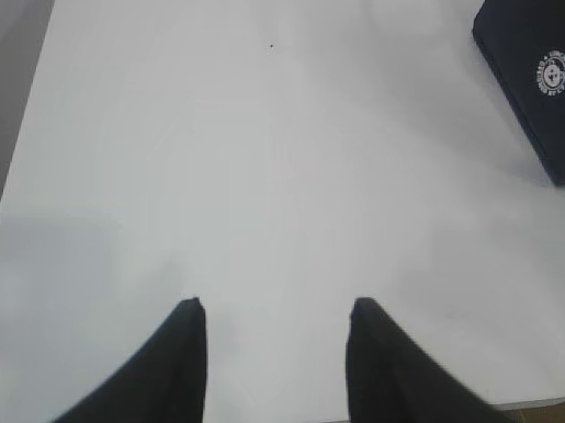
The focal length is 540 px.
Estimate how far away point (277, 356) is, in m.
0.360
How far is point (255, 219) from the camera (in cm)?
42.9
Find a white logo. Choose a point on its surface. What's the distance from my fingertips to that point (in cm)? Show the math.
Where the fingertips would meet: pixel (277, 354), depth ≈ 12.0 cm
White logo: pixel (554, 70), depth ≈ 42.5 cm
Forward = object depth − fingertip depth = 42.5 − 12.0 = 30.5 cm
Right of the fingertips ≈ 22.3 cm
Down from the fingertips ≈ -13.3 cm
Straight-line distance = √(forward² + right² + down²) = √(30.5² + 22.3² + (-13.3)²) = 40.1 cm
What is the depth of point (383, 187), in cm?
44.4
